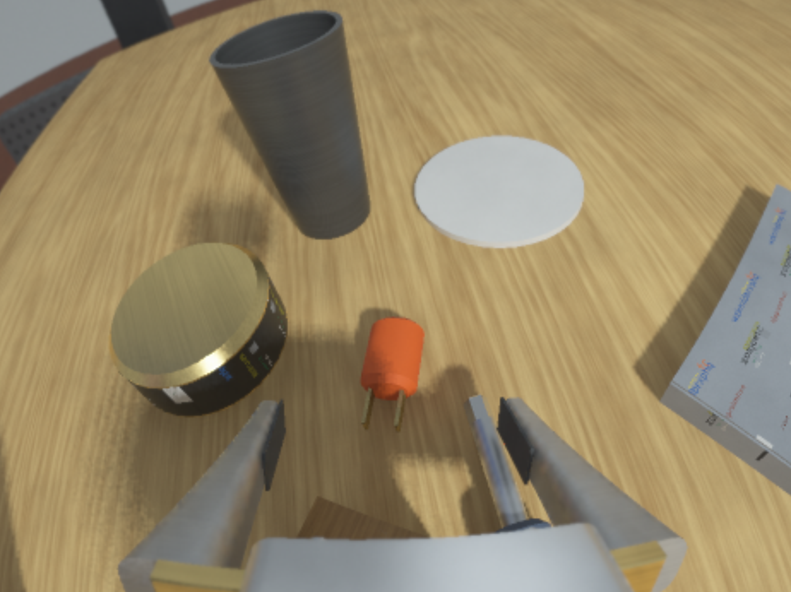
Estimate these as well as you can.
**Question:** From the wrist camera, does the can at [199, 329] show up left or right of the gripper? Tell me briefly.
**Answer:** The answer is left.

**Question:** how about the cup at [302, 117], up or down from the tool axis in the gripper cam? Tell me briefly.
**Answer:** Up, as the camera sees it.

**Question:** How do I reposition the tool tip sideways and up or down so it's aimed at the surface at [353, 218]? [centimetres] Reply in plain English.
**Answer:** 1.5 centimetres left and 5.4 centimetres up in the gripper's own frame.

